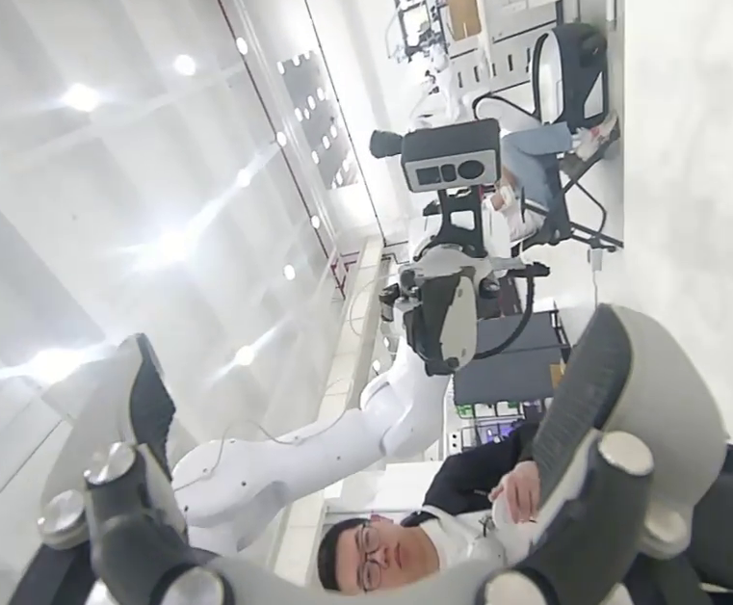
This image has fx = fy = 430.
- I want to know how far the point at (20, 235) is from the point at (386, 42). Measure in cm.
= 488.2
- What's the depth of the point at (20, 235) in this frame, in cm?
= 386.7
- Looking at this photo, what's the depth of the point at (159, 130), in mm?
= 5022
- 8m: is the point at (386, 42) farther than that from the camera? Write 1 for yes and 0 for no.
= 0
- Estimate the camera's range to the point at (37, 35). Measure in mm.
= 4228
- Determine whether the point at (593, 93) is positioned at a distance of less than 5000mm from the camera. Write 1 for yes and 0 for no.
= 1
